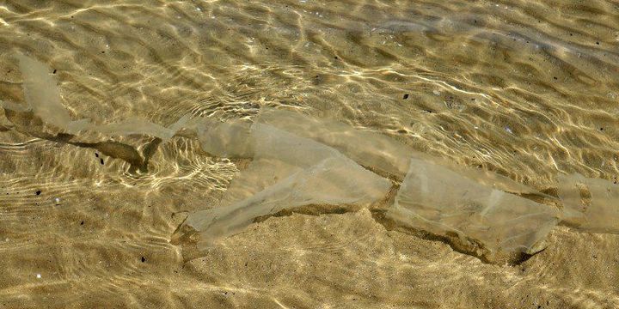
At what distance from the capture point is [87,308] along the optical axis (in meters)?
3.02

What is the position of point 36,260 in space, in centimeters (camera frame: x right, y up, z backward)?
(-159, -62, -315)

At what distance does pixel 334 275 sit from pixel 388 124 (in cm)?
120

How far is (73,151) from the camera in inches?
142

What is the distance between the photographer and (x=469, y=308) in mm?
3158

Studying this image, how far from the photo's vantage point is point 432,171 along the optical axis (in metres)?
3.55

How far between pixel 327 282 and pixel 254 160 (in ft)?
3.07

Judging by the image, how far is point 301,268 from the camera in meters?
3.24

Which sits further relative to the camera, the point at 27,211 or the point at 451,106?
the point at 451,106

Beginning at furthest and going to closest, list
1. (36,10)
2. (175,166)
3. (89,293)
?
(36,10) > (175,166) > (89,293)

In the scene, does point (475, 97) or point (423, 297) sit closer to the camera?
point (423, 297)

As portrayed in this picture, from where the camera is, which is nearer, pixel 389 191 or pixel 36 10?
pixel 389 191

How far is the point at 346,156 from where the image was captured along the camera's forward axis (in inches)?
142

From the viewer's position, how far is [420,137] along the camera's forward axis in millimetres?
3809

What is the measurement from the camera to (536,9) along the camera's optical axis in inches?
179

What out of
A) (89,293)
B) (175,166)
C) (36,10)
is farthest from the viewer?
(36,10)

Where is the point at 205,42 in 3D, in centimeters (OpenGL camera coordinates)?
(-82, 88, -424)

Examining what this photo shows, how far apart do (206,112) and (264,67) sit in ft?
1.96

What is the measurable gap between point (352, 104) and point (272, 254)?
131cm

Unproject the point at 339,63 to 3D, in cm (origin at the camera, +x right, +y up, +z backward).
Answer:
(23, 70, -419)

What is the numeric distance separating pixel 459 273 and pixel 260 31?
2394 mm

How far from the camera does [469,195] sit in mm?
3465

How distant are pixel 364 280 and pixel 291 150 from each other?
0.95 metres
